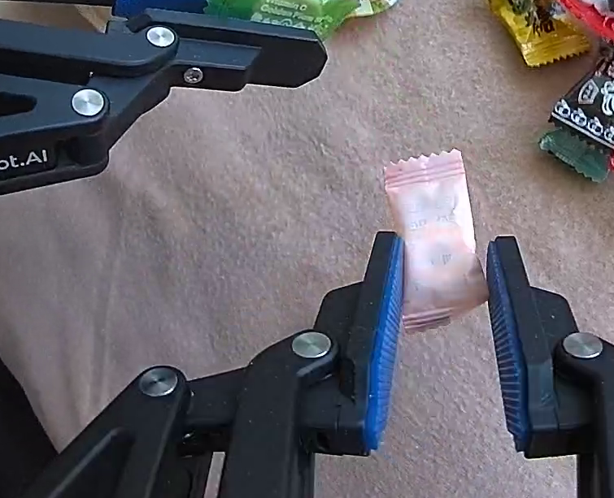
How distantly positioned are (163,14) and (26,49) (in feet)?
0.137

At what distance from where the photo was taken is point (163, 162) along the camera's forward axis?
0.217m

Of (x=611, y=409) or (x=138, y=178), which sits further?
(x=138, y=178)

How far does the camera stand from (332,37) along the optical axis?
19.7 centimetres

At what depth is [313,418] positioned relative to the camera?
8.1 cm

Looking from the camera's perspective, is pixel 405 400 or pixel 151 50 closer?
pixel 151 50

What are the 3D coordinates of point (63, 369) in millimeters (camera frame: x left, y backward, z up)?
(119, -217, -63)

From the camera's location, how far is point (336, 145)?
189 mm

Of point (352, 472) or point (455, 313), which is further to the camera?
point (352, 472)

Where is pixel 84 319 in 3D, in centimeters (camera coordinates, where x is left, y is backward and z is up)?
(10.5, -21.7, -3.7)

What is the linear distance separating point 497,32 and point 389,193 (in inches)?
3.78

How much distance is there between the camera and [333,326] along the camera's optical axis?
100 mm

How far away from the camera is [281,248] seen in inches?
7.45

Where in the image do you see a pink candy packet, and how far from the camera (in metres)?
(437, 240), 0.124 metres

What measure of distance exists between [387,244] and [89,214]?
0.545 feet

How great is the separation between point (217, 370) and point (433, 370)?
0.264 ft

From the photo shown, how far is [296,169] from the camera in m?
0.193

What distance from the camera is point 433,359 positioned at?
0.528 feet
